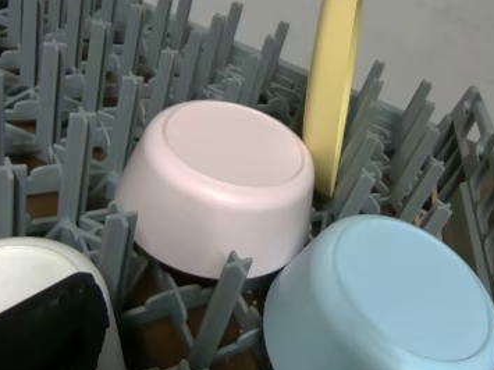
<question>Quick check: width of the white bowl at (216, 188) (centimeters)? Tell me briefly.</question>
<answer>The white bowl at (216, 188) measures 10.4 centimeters across.</answer>
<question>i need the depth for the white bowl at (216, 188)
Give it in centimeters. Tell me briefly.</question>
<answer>The white bowl at (216, 188) is at a depth of 22.2 centimeters.</answer>
